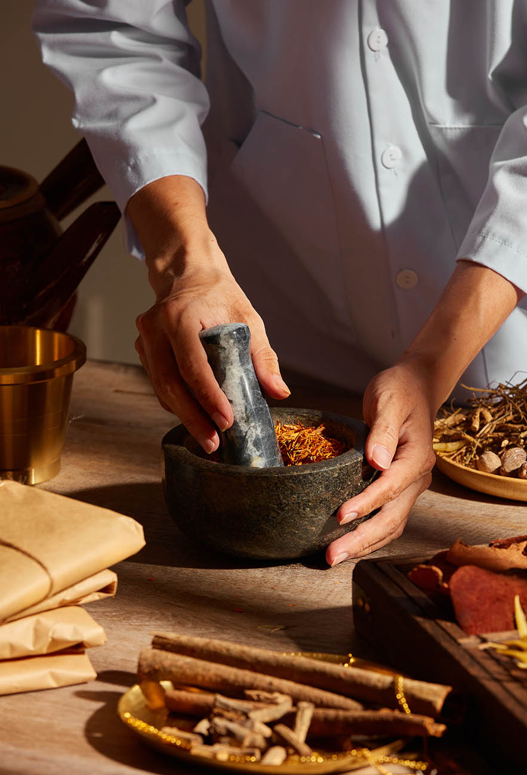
9cm wide hole, the stone mortar pass or not
nope
distance from camera to the stone mortar (centimeters)? Use a full sentence.
From the viewpoint of this photo, the stone mortar is 83.8cm away.
depth of the brown paper wrapped package near (76, 594)
(Unit: centimeters) Use a full sentence.
The depth of the brown paper wrapped package near (76, 594) is 74.4cm.
Not the length, the width: how wide is the cinnamon stick near (310, 672) (centimeters)? Use a full sentence.
The width across the cinnamon stick near (310, 672) works out to 2.1cm.
how long is the thing, the cinnamon stick near (310, 672)
(Unit: centimeters) Use a full sentence.
From one end to the other, the cinnamon stick near (310, 672) is roughly 16.0cm.
I want to know how far the cinnamon stick near (310, 672) is from the camera. (Unit: centimeters) Use a full sentence.
Relative to the camera, the cinnamon stick near (310, 672) sits at a depth of 69.8cm.
